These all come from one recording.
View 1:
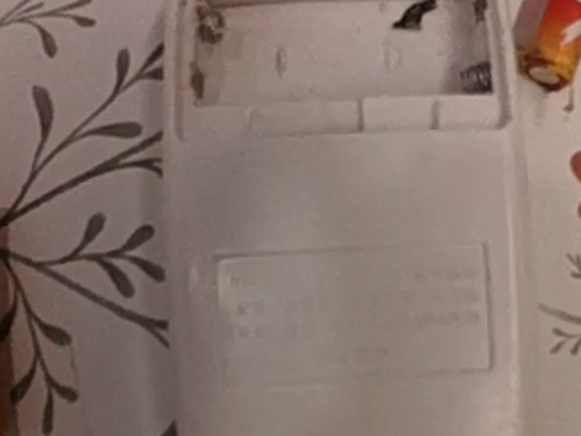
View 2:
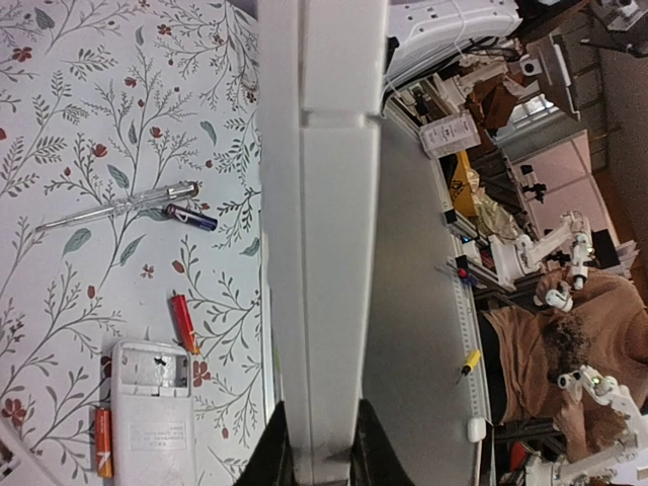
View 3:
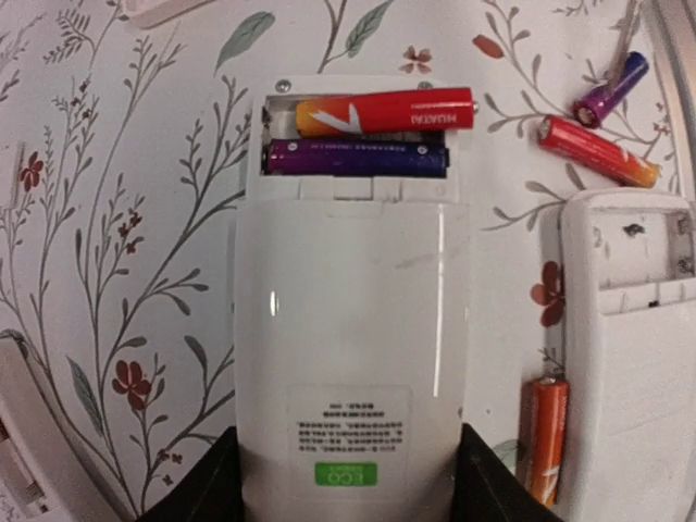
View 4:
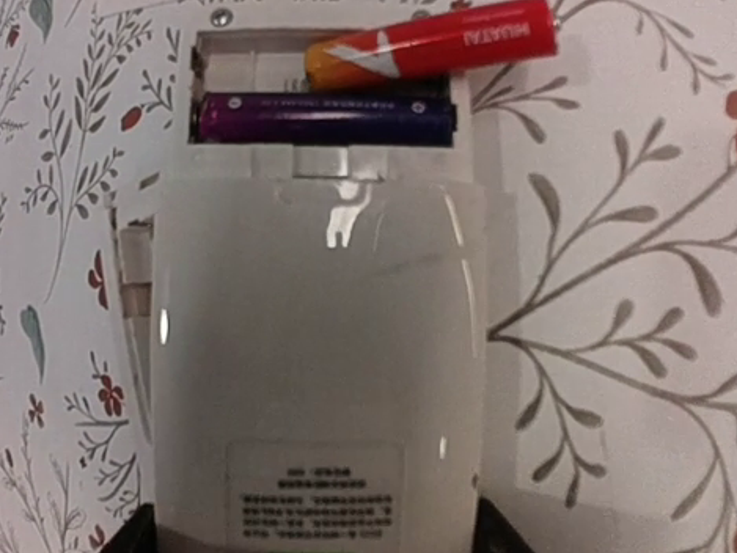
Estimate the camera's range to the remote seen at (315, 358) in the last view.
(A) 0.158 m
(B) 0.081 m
B
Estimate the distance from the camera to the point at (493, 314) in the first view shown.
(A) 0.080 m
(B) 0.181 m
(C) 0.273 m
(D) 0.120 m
A
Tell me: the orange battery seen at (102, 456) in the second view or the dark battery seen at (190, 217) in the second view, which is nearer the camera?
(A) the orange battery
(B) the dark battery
A
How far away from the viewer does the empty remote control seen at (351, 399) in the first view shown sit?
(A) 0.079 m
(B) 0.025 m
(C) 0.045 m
A
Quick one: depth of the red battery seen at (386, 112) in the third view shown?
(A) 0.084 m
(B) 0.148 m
A
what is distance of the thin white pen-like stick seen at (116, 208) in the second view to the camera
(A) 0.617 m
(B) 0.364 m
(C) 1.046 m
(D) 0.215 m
D
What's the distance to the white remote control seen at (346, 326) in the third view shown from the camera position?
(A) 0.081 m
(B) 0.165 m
A
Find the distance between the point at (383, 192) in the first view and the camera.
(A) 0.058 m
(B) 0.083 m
B
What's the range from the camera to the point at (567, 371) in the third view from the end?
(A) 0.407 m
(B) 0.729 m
B
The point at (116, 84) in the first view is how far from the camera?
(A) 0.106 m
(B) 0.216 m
A
